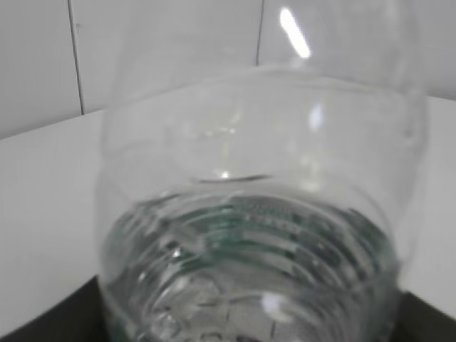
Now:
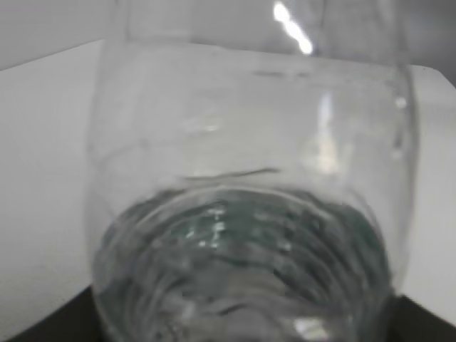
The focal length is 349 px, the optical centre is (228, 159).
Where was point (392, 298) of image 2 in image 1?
on the gripper
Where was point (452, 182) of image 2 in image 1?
out of view
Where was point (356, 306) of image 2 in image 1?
on the gripper
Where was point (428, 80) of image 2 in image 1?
out of view
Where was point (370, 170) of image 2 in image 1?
out of view
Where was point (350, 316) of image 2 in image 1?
on the gripper
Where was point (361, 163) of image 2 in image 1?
out of view
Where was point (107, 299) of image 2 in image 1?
on the gripper
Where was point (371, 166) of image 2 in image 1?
out of view
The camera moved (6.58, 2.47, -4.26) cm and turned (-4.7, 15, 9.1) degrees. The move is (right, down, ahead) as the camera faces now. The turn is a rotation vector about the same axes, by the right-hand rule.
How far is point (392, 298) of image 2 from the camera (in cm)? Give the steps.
In image 1: it moves with the camera, so can't triangulate
Estimated depth ≈ 8.2 cm
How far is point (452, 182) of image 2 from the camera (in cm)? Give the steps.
In image 1: out of view, so can't triangulate
Estimated depth ≈ 28.9 cm
